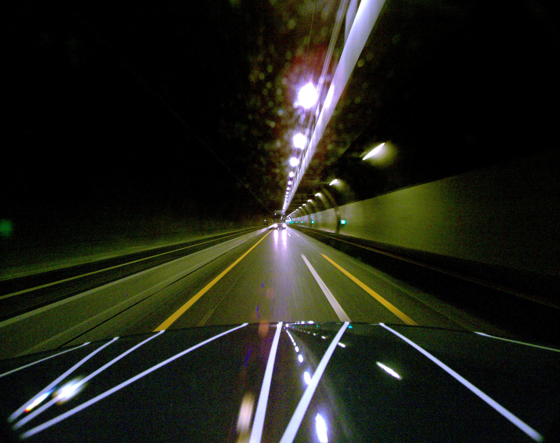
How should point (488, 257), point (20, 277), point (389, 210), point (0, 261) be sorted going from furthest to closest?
point (389, 210) → point (0, 261) → point (20, 277) → point (488, 257)

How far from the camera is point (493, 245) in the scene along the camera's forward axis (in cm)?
599

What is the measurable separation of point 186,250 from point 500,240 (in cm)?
1428

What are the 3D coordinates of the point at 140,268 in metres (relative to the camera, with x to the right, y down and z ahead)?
(-5.60, 1.77, 7.85)

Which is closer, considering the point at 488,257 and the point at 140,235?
the point at 488,257

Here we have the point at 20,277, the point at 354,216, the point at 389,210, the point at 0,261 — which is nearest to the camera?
the point at 20,277

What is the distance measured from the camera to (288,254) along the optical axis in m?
9.76

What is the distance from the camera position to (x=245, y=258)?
9.12 metres

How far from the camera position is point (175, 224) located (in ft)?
62.5

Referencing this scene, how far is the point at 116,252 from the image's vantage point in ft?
38.8

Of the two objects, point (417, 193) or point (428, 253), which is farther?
point (417, 193)

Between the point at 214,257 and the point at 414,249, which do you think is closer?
the point at 214,257

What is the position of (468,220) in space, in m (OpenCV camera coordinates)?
(6.51, -0.11, 6.82)

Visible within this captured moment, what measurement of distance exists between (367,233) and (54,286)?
52.3 feet

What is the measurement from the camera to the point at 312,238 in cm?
1811

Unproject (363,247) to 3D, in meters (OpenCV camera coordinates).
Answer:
(4.82, 1.38, 11.47)

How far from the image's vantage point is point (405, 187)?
9696 millimetres

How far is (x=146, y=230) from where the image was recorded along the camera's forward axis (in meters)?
15.0

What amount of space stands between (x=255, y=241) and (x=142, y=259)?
8557mm

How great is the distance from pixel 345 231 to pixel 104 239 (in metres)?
18.6

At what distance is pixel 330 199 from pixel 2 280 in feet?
73.1

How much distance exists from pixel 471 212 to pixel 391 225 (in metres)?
4.94

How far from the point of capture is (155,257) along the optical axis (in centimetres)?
1024
